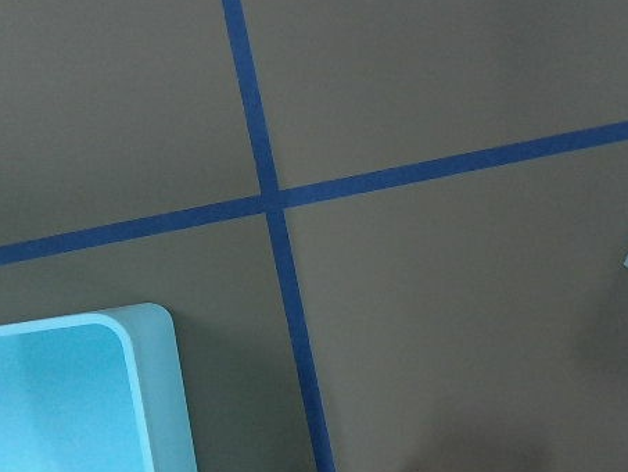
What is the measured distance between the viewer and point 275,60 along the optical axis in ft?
1.128

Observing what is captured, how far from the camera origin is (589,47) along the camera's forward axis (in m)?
0.341

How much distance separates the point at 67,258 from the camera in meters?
0.348

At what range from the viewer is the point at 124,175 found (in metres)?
0.346

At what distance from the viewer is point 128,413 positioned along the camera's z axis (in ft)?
1.129

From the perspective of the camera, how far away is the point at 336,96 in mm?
344

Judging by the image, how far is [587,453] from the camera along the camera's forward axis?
345 mm

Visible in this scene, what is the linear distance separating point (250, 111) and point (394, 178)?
0.084 meters

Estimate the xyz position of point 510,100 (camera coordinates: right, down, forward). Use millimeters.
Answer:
(105, -72, 343)

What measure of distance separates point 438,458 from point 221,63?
0.243 m

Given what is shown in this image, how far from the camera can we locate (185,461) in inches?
12.50

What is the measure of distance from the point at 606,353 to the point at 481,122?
5.59 inches

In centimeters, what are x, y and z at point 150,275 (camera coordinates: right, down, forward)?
(-8.8, 2.1, 34.7)

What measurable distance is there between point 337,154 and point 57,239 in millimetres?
156

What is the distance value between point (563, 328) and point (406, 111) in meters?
0.144

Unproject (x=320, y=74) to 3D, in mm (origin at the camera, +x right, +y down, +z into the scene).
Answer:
(4, -85, 343)

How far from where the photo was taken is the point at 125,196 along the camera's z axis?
13.62 inches

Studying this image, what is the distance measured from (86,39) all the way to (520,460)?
12.74 inches
